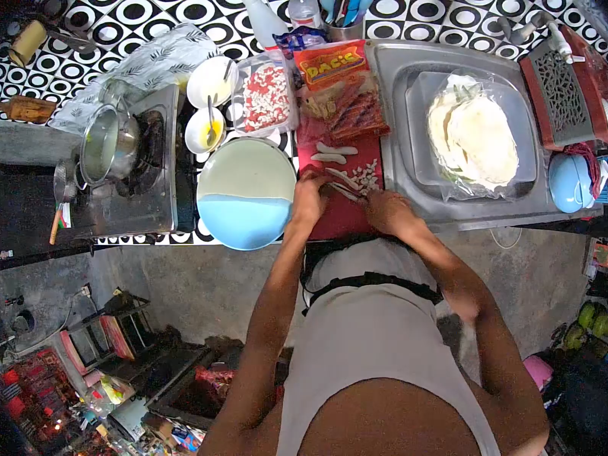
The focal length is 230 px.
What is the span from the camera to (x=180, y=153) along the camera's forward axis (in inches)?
21.39

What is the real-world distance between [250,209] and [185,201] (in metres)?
0.19

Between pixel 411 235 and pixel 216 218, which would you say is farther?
pixel 216 218

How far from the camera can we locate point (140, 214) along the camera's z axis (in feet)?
1.62

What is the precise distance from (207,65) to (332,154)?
0.43m

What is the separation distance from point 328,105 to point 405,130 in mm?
257

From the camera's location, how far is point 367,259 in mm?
415

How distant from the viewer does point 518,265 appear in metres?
1.07

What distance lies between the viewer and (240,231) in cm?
54.8

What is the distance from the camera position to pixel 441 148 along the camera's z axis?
398 millimetres

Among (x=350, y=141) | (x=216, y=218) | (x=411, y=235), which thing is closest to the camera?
(x=411, y=235)

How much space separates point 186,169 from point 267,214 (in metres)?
0.26

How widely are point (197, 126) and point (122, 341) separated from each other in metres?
1.72

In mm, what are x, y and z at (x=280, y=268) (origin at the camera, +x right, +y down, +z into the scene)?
(-40, 70, 404)

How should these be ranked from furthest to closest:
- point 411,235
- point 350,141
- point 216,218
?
1. point 216,218
2. point 350,141
3. point 411,235

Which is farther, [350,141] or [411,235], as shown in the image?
[350,141]

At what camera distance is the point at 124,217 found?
1.661 feet

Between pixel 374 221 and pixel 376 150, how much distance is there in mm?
173

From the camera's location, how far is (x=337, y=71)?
0.39 meters

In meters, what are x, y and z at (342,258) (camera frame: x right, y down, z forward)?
(0.076, 0.059, 0.452)

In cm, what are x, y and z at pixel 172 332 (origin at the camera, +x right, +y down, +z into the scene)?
(-110.2, 87.9, 158.1)

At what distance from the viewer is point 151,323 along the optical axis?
1528mm
